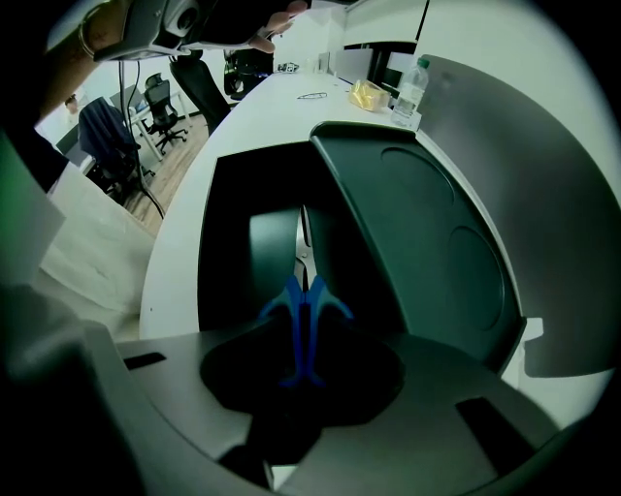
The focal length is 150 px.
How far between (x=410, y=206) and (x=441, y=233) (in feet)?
0.101

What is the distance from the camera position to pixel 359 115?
341 mm

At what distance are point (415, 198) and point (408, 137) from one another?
4.50 inches

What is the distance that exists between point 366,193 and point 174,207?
0.828ft

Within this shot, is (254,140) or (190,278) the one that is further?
(254,140)

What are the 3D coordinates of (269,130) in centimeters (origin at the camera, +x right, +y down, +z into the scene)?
(-8.7, -25.0, 26.6)

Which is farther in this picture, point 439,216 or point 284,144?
point 284,144

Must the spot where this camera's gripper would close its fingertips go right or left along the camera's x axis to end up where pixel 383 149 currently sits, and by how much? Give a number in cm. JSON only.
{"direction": "right", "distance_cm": 8.5}

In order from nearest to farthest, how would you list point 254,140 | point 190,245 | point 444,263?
1. point 444,263
2. point 190,245
3. point 254,140

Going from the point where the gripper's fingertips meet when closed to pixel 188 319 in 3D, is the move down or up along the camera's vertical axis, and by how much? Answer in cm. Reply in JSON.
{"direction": "down", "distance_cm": 2.3}

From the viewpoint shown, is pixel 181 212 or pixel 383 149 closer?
pixel 383 149

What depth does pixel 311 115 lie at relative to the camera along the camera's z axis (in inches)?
12.31

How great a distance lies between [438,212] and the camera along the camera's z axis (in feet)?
0.314

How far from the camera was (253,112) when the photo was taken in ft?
1.052

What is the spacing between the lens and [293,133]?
10.29 inches

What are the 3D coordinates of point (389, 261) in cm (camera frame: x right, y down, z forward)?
(4.5, 0.9, 7.6)

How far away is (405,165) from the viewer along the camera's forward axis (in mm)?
119

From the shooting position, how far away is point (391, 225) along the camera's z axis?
8.6 centimetres

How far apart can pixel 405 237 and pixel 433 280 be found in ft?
0.104

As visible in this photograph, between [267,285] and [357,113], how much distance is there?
1.723ft

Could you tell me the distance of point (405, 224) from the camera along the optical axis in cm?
8.8

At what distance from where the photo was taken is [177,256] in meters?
0.140

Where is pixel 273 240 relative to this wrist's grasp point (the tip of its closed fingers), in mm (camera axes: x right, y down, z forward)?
(-33, -57, 52)

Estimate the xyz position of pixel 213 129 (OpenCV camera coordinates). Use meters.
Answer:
(-0.555, -0.674, 0.631)

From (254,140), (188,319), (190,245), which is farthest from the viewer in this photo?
(254,140)

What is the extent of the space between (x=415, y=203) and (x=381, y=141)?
91mm

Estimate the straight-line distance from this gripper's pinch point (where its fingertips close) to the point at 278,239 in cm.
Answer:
8.3
